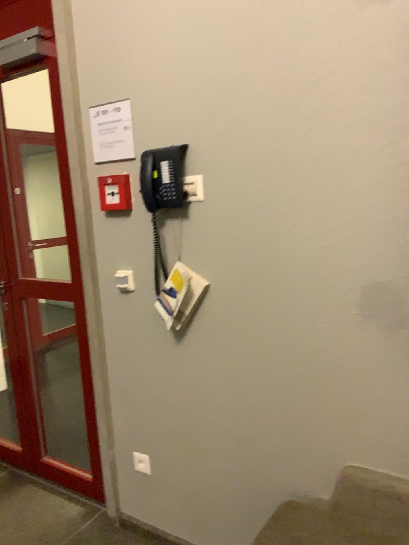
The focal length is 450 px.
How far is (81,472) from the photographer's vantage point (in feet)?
7.56

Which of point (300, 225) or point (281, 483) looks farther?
point (281, 483)

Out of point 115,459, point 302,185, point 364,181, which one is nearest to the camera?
point 364,181

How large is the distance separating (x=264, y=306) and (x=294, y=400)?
324mm

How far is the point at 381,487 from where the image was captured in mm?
1327

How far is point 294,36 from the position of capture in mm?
1291

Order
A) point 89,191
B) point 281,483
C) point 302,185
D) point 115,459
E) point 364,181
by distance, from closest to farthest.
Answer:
point 364,181, point 302,185, point 281,483, point 89,191, point 115,459

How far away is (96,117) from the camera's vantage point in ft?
5.77

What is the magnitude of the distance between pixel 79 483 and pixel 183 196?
5.29 ft

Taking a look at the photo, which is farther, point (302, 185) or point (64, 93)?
point (64, 93)

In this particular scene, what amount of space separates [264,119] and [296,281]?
510mm

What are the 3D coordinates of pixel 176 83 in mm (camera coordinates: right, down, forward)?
(-91, -625, 1536)

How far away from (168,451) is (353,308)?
1.00 metres

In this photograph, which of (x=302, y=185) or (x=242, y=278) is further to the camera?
(x=242, y=278)

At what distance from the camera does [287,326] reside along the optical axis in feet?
4.78

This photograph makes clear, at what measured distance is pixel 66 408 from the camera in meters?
2.38

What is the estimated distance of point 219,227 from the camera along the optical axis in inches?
60.5

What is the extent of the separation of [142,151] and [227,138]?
351 mm

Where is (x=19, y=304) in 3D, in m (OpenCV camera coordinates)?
(-0.95, 0.20, 2.33)

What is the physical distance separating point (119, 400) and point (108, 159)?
1013 millimetres

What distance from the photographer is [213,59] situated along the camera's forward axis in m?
1.44

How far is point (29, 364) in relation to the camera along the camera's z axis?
240cm

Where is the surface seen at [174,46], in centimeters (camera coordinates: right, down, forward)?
(-10, -74, 152)
